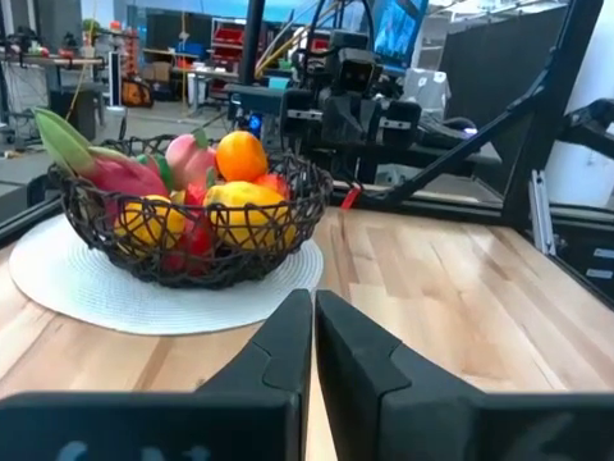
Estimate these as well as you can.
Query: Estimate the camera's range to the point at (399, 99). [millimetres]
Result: The depth is 581 millimetres.
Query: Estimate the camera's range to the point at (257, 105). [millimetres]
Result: The depth is 1174 millimetres.
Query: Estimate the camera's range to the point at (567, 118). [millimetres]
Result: The depth is 742 millimetres.
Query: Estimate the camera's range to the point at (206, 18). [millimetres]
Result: The depth is 4508 millimetres.
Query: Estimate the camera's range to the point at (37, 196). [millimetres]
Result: The depth is 566 millimetres.
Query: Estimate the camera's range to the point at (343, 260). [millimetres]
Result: The depth is 524 millimetres.
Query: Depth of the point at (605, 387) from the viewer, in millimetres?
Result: I'd estimate 378 millimetres.
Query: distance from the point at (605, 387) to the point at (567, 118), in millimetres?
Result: ~524 millimetres
